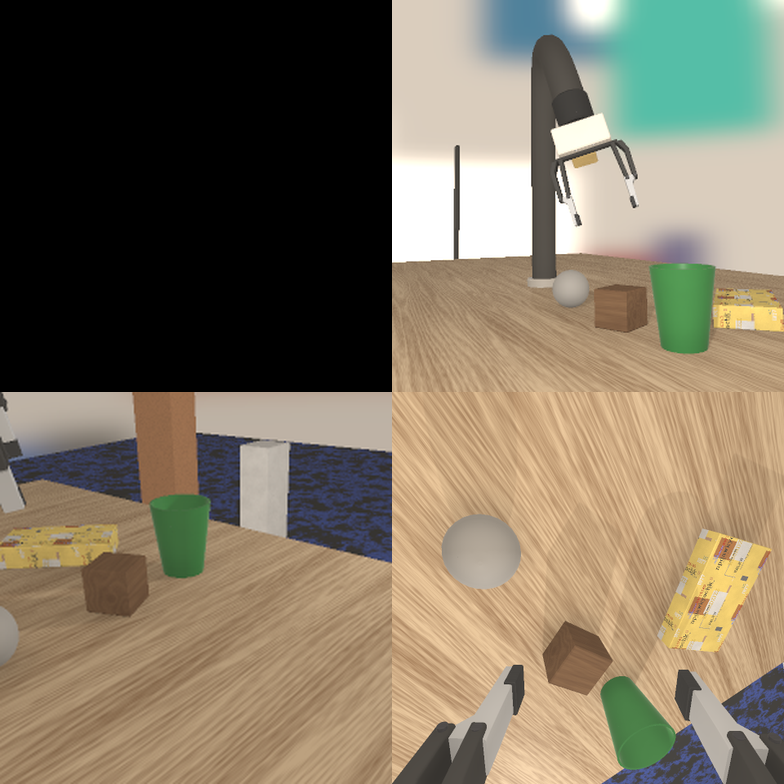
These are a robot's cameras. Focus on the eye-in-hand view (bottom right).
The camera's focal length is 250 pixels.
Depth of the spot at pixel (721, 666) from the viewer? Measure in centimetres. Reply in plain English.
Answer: The spot at pixel (721, 666) sits 47.4 centimetres from the camera.
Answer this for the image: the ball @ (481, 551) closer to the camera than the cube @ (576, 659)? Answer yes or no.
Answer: Yes
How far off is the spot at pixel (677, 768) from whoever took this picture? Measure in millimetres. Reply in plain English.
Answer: The spot at pixel (677, 768) lies at roughly 1894 millimetres from the camera.
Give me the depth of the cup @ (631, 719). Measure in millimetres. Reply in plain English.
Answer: The cup @ (631, 719) sits 329 millimetres from the camera.
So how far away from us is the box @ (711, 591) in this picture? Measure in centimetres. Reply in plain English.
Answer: The camera sees the box @ (711, 591) at a depth of 35.0 centimetres.
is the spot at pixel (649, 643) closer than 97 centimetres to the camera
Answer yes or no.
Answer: Yes
